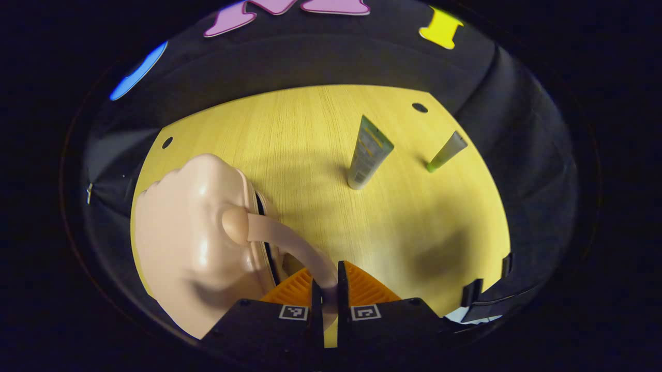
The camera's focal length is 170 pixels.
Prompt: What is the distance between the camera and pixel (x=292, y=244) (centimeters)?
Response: Roughly 11.3 centimeters.

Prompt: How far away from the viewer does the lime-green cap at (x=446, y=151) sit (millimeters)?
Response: Roughly 245 millimeters.

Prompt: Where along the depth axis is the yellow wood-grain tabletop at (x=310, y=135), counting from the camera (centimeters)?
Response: Roughly 34.2 centimeters.

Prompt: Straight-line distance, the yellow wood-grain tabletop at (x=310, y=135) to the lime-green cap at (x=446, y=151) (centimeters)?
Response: Roughly 28.2 centimeters.

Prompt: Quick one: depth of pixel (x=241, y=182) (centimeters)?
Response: Roughly 13.6 centimeters.

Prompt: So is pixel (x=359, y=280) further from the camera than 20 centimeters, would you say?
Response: No.

